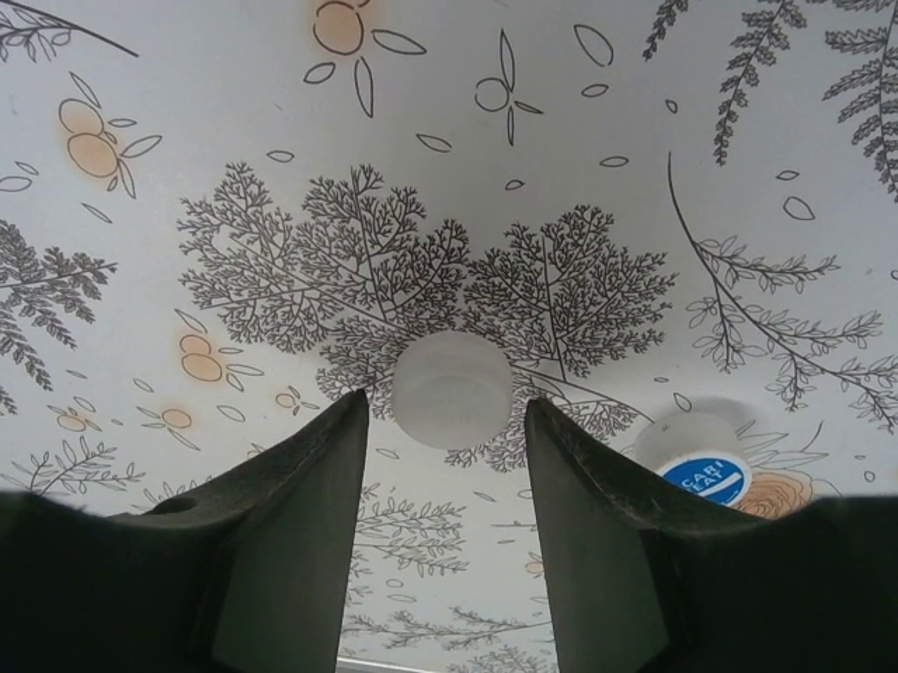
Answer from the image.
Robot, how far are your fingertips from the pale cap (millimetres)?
14 millimeters.

